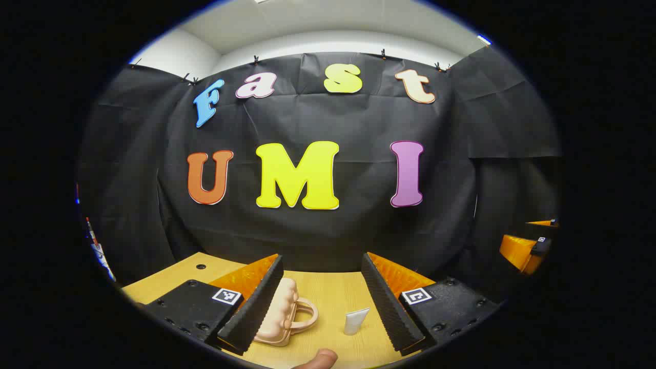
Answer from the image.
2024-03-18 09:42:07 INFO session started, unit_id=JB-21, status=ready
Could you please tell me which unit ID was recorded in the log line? The unit ID recorded in the log line is JB-21.
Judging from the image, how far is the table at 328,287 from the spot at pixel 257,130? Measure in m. 0.783
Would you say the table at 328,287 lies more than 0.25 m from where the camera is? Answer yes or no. Yes
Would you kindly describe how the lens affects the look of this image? It is a wide fisheye view, with a rounded image surrounded by black at the edges.
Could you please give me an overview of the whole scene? A gripper with two dark and orange jaws reaches over a light wooden table, where a pale pinkish object with a handle and a small whitish item are resting. Behind the table hangs a black cloth decorated with large colourful letters reading "Fast UMI". A fingertip is also visible at the bottom edge.
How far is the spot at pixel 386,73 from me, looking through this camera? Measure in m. 0.634
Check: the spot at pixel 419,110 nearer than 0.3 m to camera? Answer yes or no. No
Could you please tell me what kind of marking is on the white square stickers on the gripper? A black-and-white fiducial-style marker
